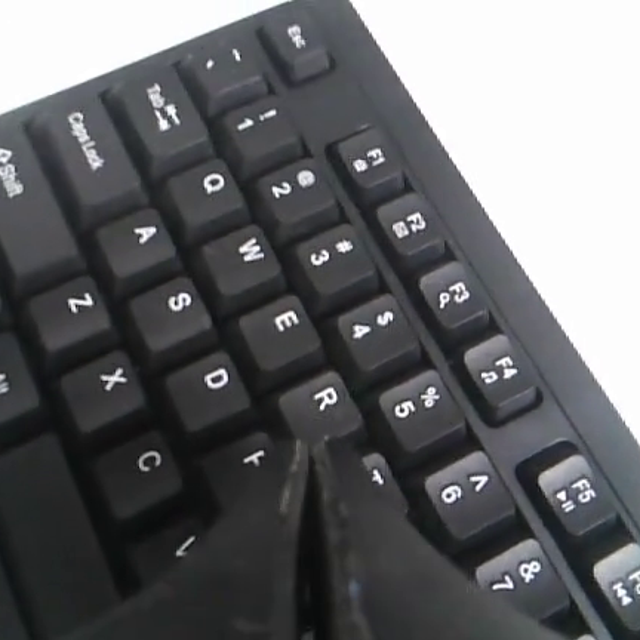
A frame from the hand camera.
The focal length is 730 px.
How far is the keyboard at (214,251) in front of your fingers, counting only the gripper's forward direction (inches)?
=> 2.2 in.
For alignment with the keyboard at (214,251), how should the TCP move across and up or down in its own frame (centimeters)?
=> 2.0 cm left; 3.3 cm up.
